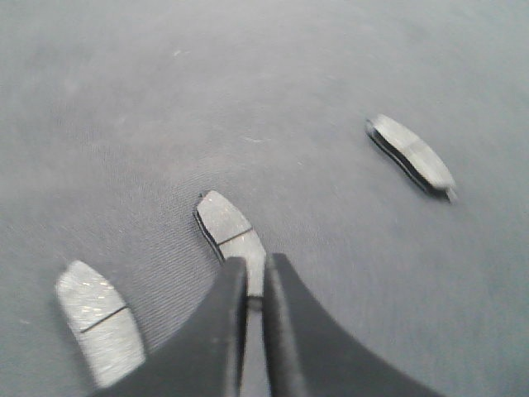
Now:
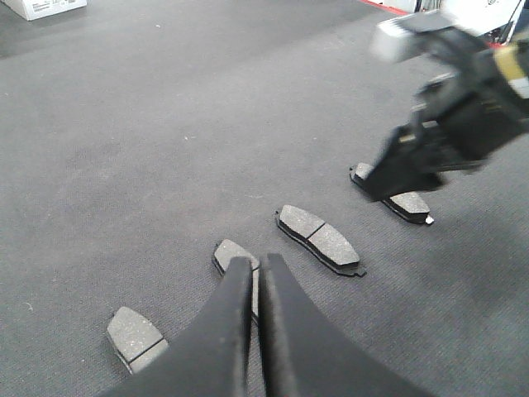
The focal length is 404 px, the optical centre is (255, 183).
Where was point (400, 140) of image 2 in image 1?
moved
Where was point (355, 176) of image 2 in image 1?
[372, 130]
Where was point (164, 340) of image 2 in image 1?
[128, 309]
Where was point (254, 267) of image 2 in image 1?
[243, 229]
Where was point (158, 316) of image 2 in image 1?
[121, 275]
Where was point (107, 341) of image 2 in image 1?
[57, 301]
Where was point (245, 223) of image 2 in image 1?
[237, 172]
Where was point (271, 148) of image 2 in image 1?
[278, 81]
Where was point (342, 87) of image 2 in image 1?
[370, 16]
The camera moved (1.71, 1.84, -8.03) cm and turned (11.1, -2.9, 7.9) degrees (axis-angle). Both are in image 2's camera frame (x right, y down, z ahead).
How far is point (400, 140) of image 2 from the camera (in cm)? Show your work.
Match in image 1: it moved, so can't triangulate
Estimated depth ≈ 32.7 cm
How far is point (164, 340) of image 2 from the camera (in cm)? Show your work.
Match in image 1: (128, 309)
Lens distortion: small
Without the rotation = (128, 309) rotated by (-11.1, 2.9, -7.9) degrees = (165, 416)
Shift in y = 416 − 340 = 76 px
Pixels from centre = 416 − 183 = 233 px
Depth = (focal length × move down − pixels from centre × move ahead) / shift = (404 × 1.84 − 233 × (-8.03)) / 76 = (743.36 − (-1870.99)) / 76 = 2614.35 / 76 = 34.4 cm
